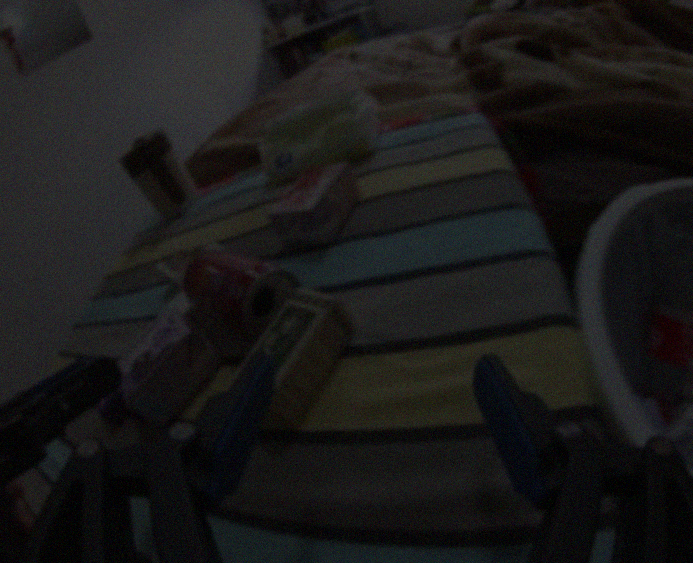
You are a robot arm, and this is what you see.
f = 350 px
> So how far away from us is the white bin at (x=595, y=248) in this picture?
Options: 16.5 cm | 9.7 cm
16.5 cm
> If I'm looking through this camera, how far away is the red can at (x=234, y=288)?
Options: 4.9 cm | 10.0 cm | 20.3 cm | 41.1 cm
20.3 cm
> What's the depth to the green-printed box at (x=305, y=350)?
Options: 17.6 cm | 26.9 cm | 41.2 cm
17.6 cm
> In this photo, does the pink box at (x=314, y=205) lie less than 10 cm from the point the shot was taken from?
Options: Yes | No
No
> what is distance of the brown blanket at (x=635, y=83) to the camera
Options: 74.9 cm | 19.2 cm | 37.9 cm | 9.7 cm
37.9 cm
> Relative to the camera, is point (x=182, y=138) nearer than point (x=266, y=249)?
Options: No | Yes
No
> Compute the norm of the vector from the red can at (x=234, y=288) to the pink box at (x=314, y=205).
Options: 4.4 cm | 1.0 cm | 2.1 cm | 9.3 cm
9.3 cm
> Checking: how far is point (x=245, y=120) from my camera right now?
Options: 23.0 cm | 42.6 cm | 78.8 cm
78.8 cm
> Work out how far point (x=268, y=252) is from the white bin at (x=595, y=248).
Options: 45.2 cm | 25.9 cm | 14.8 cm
25.9 cm
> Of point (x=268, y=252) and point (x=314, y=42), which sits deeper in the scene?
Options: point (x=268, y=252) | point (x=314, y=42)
point (x=314, y=42)
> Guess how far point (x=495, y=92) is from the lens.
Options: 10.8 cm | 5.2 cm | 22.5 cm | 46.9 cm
46.9 cm
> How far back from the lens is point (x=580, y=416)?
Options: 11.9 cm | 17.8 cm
11.9 cm
